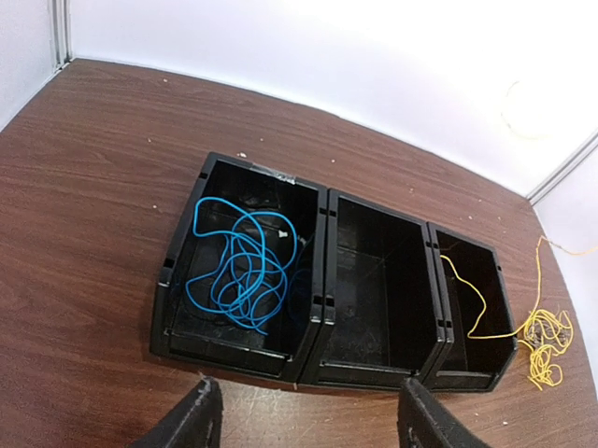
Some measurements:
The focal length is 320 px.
The sideways direction that takes the gripper away from the black three-part bin located at <378, 315> is left.
Toward the black three-part bin located at <378, 315>, the black plastic divided bin located at <252, 190> must move in the image in this vertical direction: down.
The side of the image the black three-part bin located at <378, 315> must move toward to reach the black plastic divided bin located at <252, 190> is the left.
